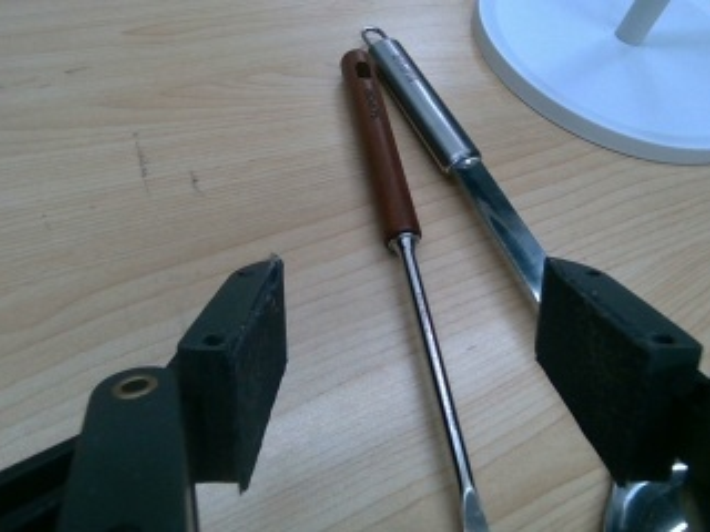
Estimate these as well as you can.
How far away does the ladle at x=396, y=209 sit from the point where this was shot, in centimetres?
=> 21 cm
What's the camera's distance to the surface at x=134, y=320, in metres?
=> 0.19 m
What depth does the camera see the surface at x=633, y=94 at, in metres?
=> 0.29 m
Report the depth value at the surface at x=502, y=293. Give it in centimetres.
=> 21 cm
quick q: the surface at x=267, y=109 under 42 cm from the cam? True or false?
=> True
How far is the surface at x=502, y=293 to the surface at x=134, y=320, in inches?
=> 6 in
